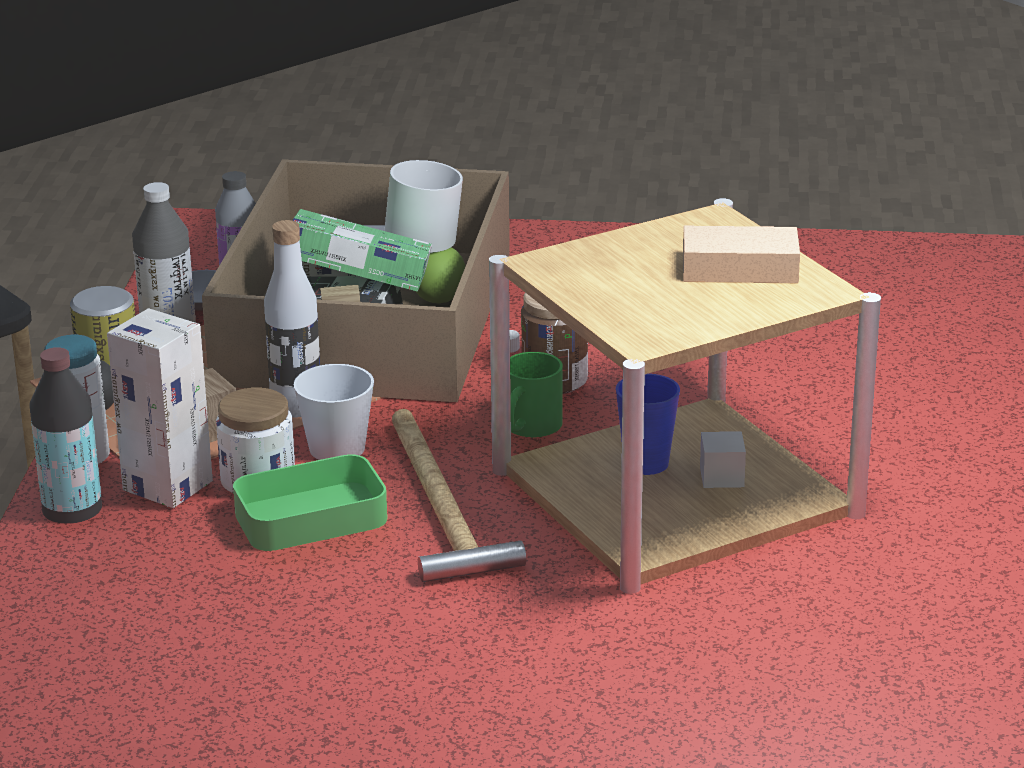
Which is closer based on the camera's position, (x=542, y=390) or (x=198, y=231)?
(x=542, y=390)

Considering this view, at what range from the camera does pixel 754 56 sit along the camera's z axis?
19.947 feet

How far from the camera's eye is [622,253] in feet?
8.477

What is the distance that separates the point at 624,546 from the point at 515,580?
0.127 m

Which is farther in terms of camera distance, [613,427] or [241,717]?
[613,427]

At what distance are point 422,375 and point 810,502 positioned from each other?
49.8 cm

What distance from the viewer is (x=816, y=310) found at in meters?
2.462

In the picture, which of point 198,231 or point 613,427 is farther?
point 198,231

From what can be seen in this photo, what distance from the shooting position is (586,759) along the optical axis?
2242 mm

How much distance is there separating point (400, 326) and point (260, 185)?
8.792 ft

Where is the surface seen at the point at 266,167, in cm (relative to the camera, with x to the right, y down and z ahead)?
(-55.9, -49.3, 550.1)

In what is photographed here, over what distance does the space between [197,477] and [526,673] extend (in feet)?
1.631

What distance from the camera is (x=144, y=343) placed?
254.8 centimetres

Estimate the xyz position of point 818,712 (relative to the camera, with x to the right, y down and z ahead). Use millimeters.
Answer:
(292, 313, 2302)

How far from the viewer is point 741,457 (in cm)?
261.7

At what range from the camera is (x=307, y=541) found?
2572mm

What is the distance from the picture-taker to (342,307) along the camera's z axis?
2.796 metres
